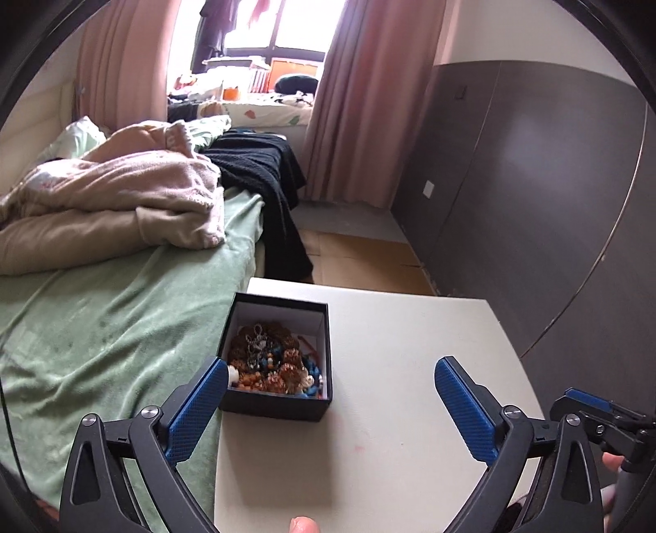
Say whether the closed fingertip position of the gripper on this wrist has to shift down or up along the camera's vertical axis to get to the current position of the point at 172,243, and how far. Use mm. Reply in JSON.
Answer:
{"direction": "up", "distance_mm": 104}

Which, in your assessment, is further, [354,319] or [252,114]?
[252,114]

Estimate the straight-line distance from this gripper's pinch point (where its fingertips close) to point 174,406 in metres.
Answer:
0.08

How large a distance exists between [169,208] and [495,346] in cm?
60.2

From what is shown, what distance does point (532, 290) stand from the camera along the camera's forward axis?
60.3 cm

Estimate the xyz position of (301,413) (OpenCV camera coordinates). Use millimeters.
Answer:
(-26, 118, 210)

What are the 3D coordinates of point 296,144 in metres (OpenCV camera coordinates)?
(-0.209, -0.877, 1.400)

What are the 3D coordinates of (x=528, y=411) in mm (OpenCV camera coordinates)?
(294, 188, 251)

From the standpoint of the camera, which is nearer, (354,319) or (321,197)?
(354,319)

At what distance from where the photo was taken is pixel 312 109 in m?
1.31

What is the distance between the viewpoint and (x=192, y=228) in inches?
15.16

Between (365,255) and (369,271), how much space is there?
0.429 feet

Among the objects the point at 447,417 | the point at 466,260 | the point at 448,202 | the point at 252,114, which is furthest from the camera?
the point at 252,114

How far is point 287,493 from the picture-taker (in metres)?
0.17

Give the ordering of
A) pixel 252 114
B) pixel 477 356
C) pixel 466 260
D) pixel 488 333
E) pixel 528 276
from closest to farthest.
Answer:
pixel 477 356, pixel 488 333, pixel 528 276, pixel 466 260, pixel 252 114

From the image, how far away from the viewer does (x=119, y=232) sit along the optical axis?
0.30 meters

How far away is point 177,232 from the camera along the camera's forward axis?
361 millimetres

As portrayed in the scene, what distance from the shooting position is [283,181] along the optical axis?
1.03 metres

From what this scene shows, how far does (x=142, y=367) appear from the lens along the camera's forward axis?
8.58 inches

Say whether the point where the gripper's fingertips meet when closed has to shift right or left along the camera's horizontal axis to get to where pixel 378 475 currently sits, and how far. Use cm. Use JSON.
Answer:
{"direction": "right", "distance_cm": 4.7}

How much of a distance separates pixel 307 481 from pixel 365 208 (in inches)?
68.94

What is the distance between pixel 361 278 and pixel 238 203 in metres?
0.72

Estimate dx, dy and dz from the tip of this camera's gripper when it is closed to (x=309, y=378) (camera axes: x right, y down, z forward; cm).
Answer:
(-2.0, 5.7, 10.5)

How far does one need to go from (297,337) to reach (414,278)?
1.04 meters

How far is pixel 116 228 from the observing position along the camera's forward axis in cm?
30.1

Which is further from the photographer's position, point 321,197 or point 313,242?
point 321,197

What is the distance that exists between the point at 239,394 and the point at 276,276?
747 mm
